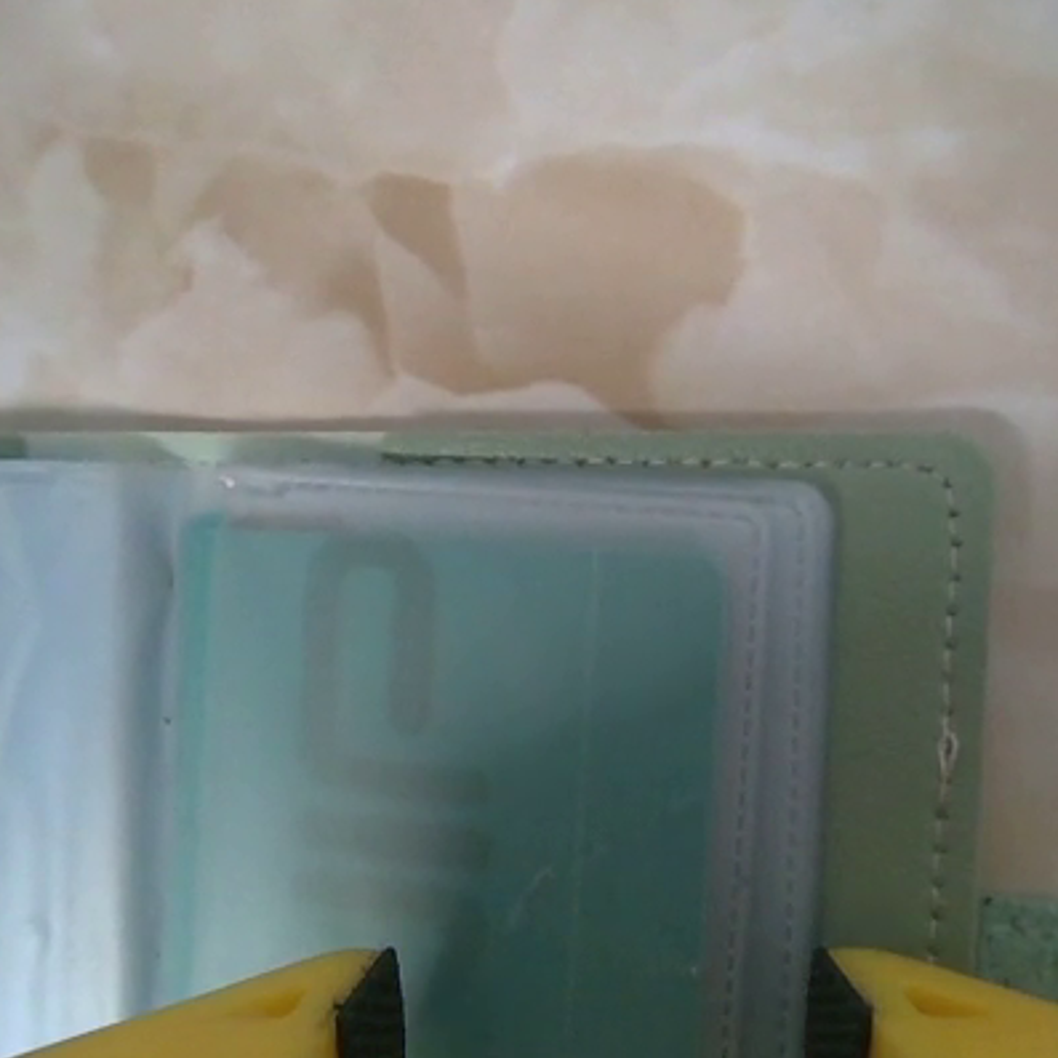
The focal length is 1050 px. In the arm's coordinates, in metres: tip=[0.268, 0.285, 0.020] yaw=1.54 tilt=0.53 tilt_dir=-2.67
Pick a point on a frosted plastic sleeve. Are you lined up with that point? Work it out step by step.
Frosted plastic sleeve: at (787, 755)
Going straight down, the gripper lands at: (616, 989)
Offset right in the image ~ 0.015 m
Offset up in the image ~ 0.022 m
Image right, in the arm's axes = (cos(yaw), sin(yaw)) = (cos(1.54), sin(1.54)) = (0.031, 1.000)
Image up, in the arm's axes = (-sin(yaw), cos(yaw)) = (-1.000, 0.031)
Move = offset right * image right + offset up * image up = 0.015 * (0.031, 1.000) + 0.022 * (-1.000, 0.031) = (-0.022, 0.016) m
New position = tip + move = (0.268, 0.285) + (-0.022, 0.016) = (0.246, 0.301) m
Distance to move = sqrt((-0.022)**2 + 0.016**2) = 0.027 m
Lined up (within 0.02 m)? 0.027 >= 0.02, so no
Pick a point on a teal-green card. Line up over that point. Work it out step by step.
Teal-green card: at (507, 782)
Going straight down, the gripper lands at: (616, 989)
Offset right in the image ~ -0.011 m
Offset up in the image ~ 0.020 m
Image right, in the arm's axes = (cos(yaw), sin(yaw)) = (cos(1.54), sin(1.54)) = (0.031, 1.000)
Image up, in the arm's axes = (-sin(yaw), cos(yaw)) = (-1.000, 0.031)
Move = offset right * image right + offset up * image up = -0.011 * (0.031, 1.000) + 0.020 * (-1.000, 0.031) = (-0.020, -0.010) m
New position = tip + move = (0.268, 0.285) + (-0.020, -0.010) = (0.248, 0.275) m
Distance to move = sqrt((-0.020)**2 + (-0.010)**2) = 0.022 m
Already lined up (within 0.02 m)? 0.022 >= 0.02, so no
